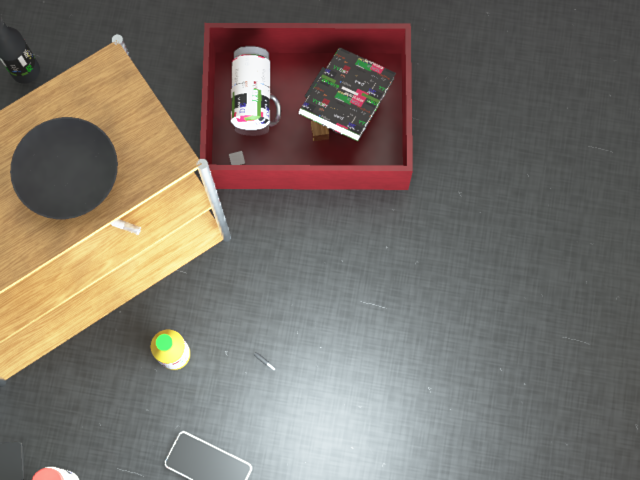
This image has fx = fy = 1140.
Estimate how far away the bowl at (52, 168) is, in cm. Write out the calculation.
True span ≈ 16.4 cm
Opposite edges: (10, 168), (117, 168)
Span in the image = 117 - 10 = 107 px
Depth = focal length × true span / span in the image = 1140 × 16.4 / 107 = 174.7 cm
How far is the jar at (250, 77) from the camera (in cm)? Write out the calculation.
True span ≈ 15.7 cm
Opposite edges: (250, 46), (250, 129)
Span in the image = 129 - 46 = 83 px
Depth = focal length × true span / span in the image = 1140 × 15.7 / 83 = 215.6 cm
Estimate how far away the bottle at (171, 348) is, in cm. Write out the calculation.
True span ≈ 5.7 cm
Opposite edges: (158, 360), (183, 339)
Span in the image = √((183 - 158)² + (360 - 339)²) = 33 px
Depth = focal length × true span / span in the image = 1140 × 5.7 / 33 = 196.9 cm
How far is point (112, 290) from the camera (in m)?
2.19
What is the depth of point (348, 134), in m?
2.13
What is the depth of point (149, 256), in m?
2.21
